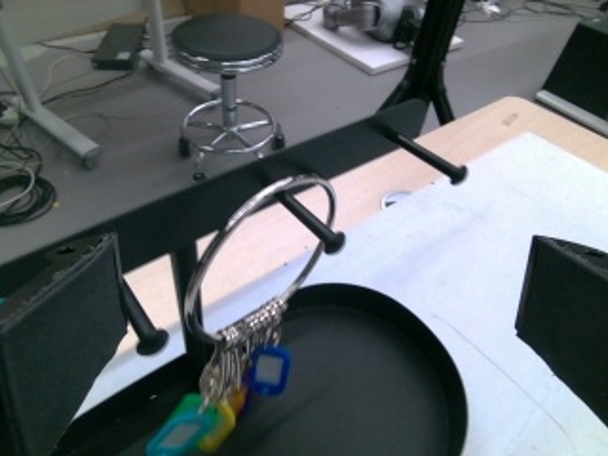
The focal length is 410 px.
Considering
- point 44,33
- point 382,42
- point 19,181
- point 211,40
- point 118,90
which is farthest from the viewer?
point 382,42

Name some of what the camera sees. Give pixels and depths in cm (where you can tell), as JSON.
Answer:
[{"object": "key ring", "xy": [257, 261]}, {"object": "black oval tray", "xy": [390, 379], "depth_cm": 30.2}, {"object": "black rack", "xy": [162, 204], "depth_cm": 13.4}]

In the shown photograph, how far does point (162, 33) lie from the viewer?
172.8 cm

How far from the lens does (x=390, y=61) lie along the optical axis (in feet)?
6.753

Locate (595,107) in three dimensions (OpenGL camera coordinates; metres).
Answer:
(1.250, 0.518, -1.836)

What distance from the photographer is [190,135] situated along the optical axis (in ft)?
4.977

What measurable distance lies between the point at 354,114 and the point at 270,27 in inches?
25.81

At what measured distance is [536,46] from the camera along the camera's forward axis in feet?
8.034

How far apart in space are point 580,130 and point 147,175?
1213 millimetres

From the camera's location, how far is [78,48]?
1.976m

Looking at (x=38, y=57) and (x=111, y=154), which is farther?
(x=38, y=57)

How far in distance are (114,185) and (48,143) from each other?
0.363 metres

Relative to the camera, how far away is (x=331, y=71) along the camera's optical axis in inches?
79.41

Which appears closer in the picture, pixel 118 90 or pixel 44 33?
pixel 44 33

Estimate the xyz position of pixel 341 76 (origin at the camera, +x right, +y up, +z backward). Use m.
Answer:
(0.175, 0.722, -1.984)

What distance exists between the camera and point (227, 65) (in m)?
1.064

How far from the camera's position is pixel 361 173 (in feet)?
1.612

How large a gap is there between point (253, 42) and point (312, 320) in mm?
995
